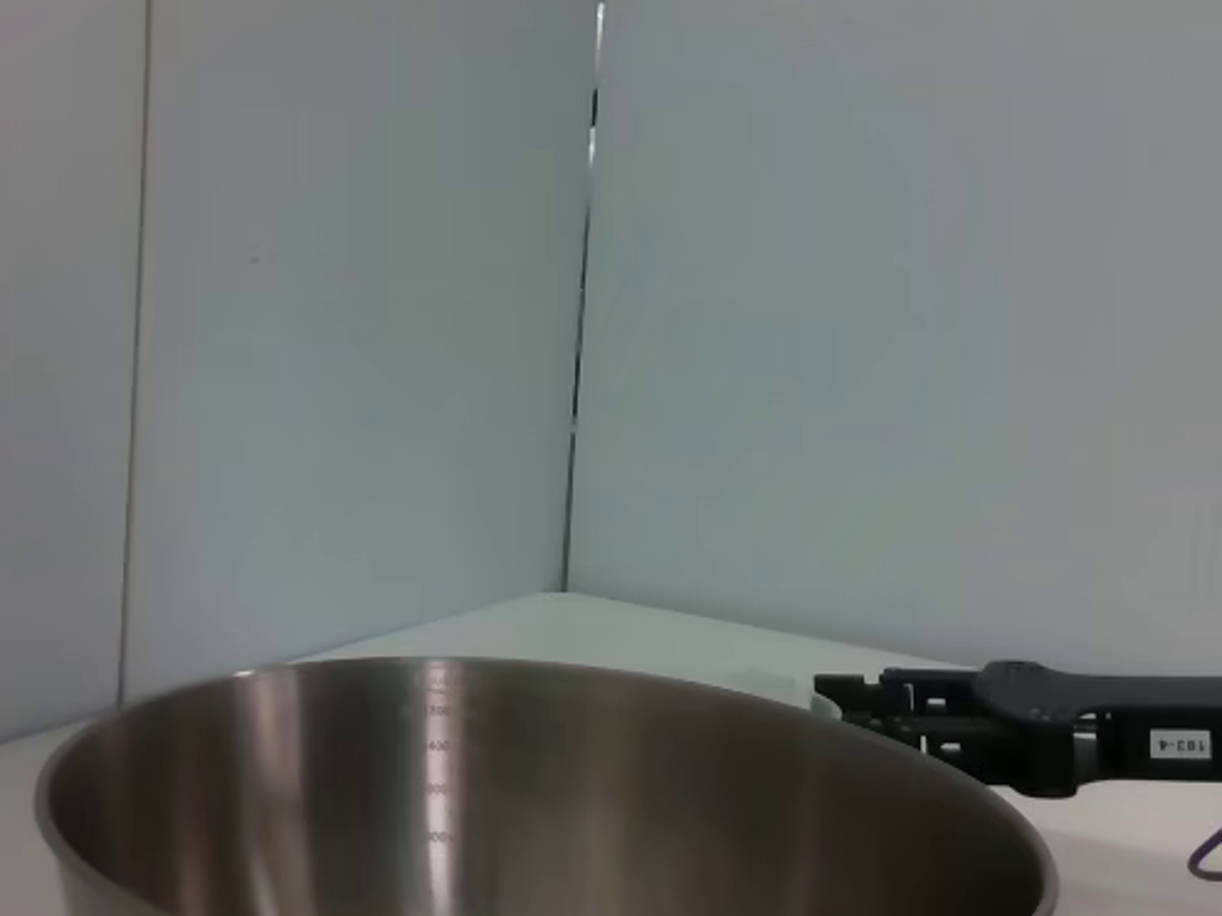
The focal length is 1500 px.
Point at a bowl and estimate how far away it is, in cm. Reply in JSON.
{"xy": [534, 828], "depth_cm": 42.6}
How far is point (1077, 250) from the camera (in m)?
0.821
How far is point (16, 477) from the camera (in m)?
0.621
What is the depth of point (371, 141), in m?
0.791
